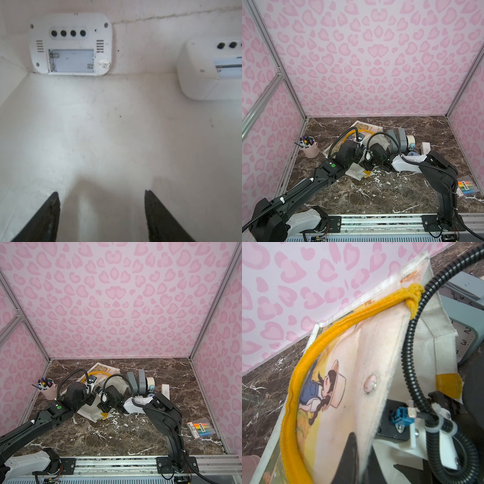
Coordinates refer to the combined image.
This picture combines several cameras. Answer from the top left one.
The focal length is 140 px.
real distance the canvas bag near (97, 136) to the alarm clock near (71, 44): 11 centimetres.
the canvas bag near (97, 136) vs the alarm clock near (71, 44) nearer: The canvas bag.
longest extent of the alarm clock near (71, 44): 10 centimetres.
